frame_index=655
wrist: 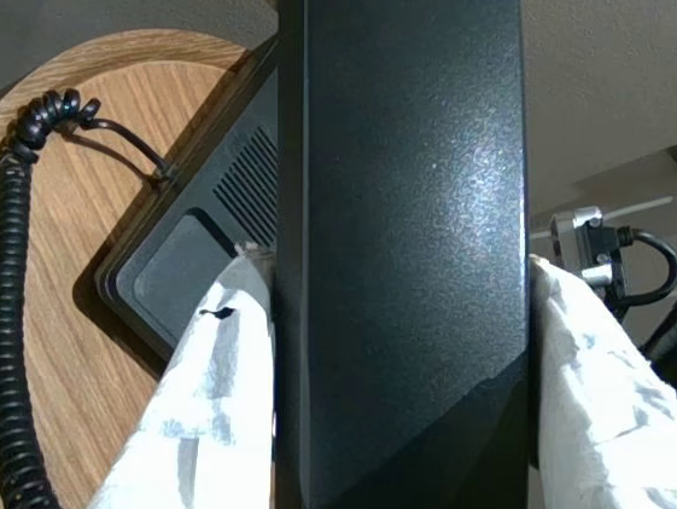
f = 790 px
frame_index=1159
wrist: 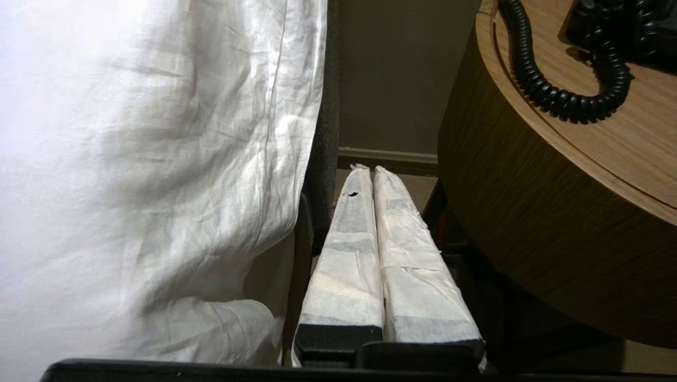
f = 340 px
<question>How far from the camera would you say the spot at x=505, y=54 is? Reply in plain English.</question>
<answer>Around 287 millimeters.</answer>
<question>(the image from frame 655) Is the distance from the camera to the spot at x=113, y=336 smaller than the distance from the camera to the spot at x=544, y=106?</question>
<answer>yes</answer>
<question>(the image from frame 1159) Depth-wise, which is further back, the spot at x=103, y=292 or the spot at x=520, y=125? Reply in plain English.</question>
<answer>The spot at x=520, y=125 is the farther one.</answer>
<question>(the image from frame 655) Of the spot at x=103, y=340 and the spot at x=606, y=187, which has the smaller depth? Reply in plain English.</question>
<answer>The spot at x=103, y=340, it seems.</answer>
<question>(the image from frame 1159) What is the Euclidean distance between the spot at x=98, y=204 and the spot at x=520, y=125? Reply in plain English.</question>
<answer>Around 270 millimeters.</answer>
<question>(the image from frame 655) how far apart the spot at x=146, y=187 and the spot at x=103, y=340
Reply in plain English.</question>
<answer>Best guess: 84 millimeters.</answer>
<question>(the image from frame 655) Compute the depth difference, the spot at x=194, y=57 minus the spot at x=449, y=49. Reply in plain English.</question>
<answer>Depth difference is 361 millimeters.</answer>
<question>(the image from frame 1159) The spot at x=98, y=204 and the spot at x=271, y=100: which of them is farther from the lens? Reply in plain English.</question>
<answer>The spot at x=271, y=100, by depth.</answer>
